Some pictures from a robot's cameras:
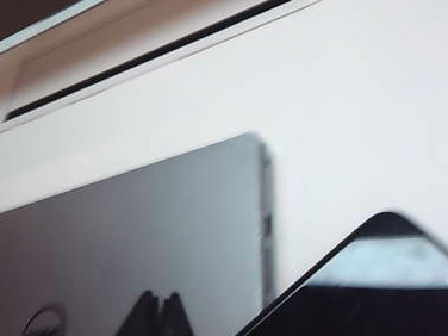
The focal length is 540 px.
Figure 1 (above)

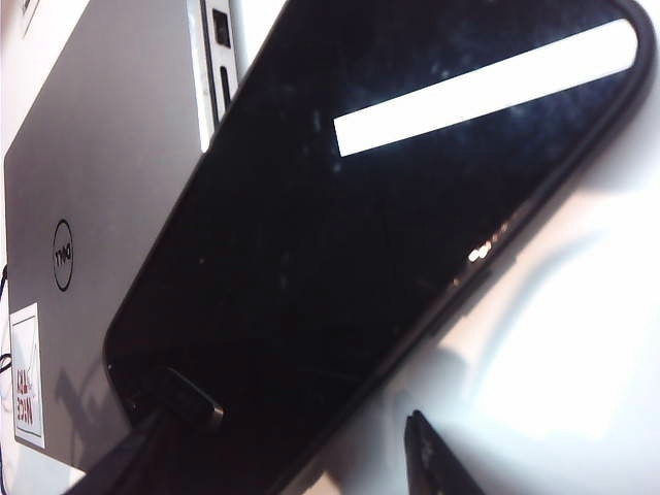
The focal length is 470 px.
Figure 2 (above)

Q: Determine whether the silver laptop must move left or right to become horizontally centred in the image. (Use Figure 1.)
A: Right.
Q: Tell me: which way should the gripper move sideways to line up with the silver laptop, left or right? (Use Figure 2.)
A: Left.
